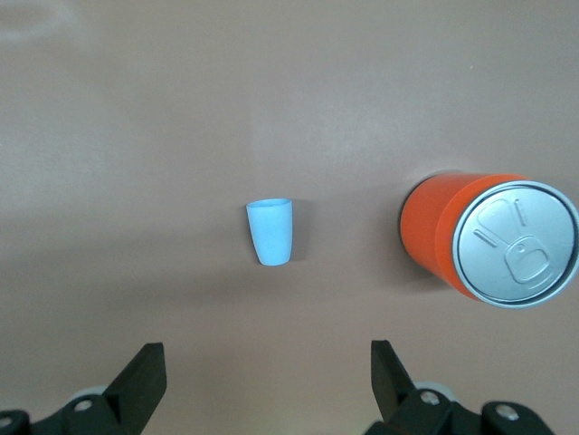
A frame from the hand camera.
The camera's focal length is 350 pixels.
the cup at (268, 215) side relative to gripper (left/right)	Left.
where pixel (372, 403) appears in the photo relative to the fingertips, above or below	Below.
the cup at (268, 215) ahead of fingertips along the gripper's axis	41 cm.
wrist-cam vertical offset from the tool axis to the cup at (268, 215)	2 cm up.
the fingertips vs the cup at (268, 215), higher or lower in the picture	Lower.
